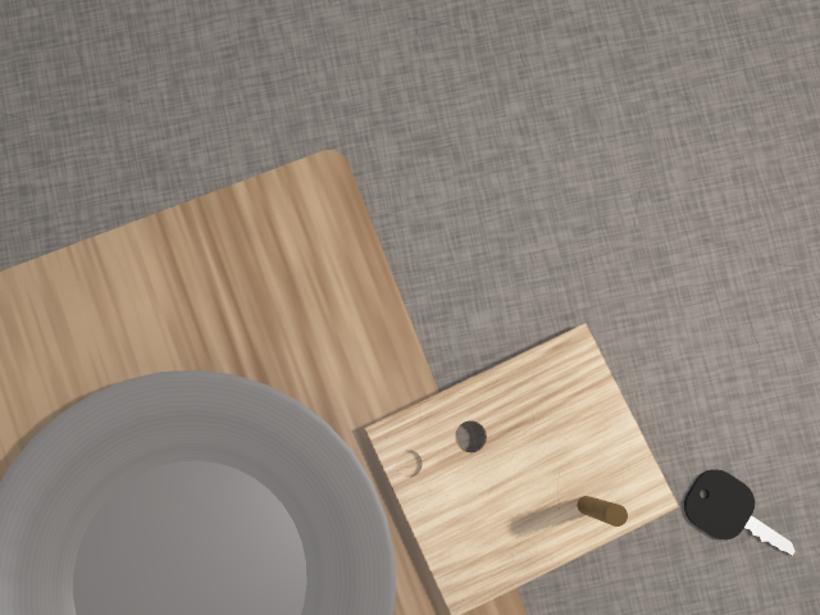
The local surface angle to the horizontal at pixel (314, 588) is 25°.
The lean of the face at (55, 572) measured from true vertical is 65°.
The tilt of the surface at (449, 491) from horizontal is 0°.
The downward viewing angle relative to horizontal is 81°.
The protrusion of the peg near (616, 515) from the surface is 6 cm.
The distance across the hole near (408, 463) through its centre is 1 cm.
